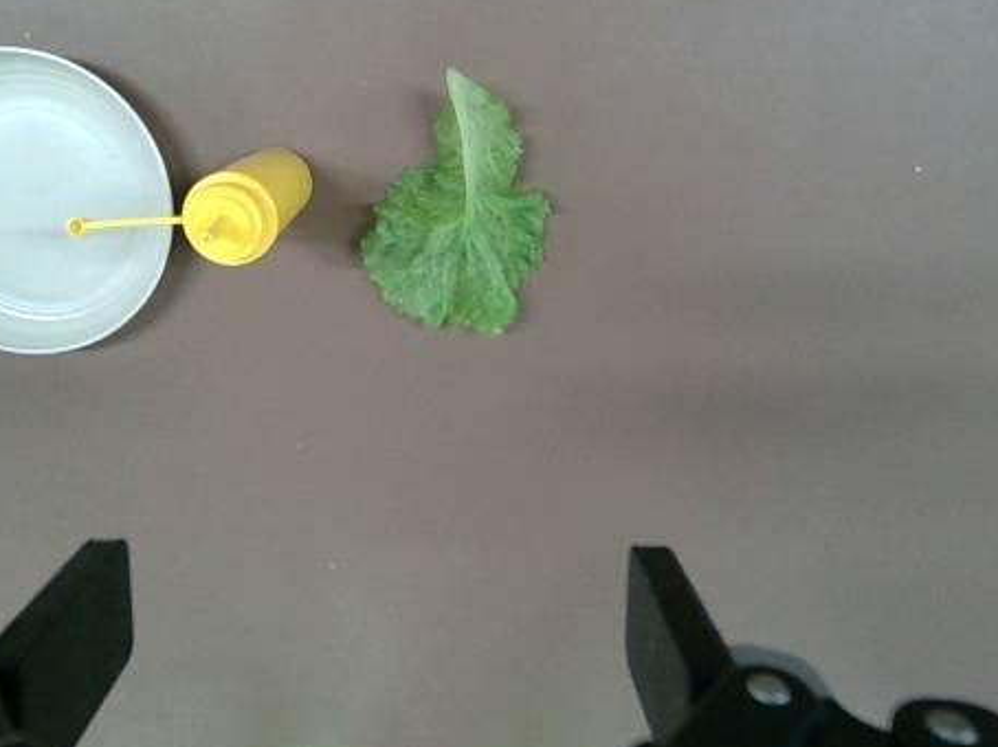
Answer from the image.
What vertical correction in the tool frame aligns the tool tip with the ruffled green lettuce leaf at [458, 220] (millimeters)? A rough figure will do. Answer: 38 mm up
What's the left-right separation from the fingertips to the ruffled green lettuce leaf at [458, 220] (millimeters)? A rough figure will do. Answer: 24 mm right
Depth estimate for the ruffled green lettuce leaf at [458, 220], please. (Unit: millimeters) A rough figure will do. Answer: approximately 544 mm
